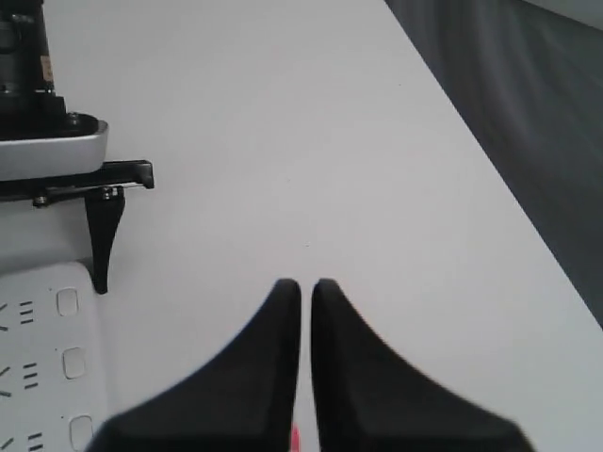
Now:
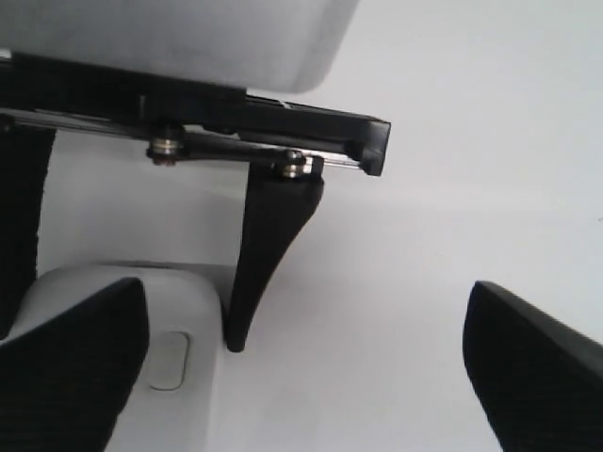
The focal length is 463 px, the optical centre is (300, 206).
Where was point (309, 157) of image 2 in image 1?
[114, 187]
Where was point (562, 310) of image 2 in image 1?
[271, 230]
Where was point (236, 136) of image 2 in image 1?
[74, 186]
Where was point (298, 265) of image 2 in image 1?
[129, 245]
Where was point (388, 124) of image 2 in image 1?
[149, 163]
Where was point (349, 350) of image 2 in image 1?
[166, 279]
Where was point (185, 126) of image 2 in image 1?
[47, 188]
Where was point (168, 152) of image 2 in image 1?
[43, 202]
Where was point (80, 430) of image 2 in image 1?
on the gripper
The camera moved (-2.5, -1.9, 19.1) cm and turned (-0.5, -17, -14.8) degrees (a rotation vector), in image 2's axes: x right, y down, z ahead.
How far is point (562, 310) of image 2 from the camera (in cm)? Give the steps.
Same point in image 1: (271, 230)
Lens distortion: small
With the camera's turn undone = (271, 230) rotated by (0.5, 17, 14.8) degrees = (404, 236)
Parallax in x = 404 - 562 = -158 px
Pixels from centre = 404 - 300 = 104 px
Depth = (focal length * move right - pixels from centre * move ahead) / parallax = (463 * (-2.5) - 104 * 19.1) / (-158) = (-1157.5 - 1986.4) / (-158) = -3143.9 / (-158) = 19.9 cm
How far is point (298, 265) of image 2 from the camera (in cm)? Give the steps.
Same point in image 1: (129, 245)
Lens distortion: small
With the camera's turn undone = (129, 245) rotated by (0.5, 17, 14.8) degrees = (269, 214)
Parallax in y = 214 - 265 = -51 px
Pixels from centre = 214 - 206 = 8 px
Depth = (focal length * move down - pixels from centre * move ahead) / parallax = (463 * (-1.9) - 8 * 19.1) / (-51) = (-879.7 - 152.8) / (-51) = -1032.5 / (-51) = 20.2 cm
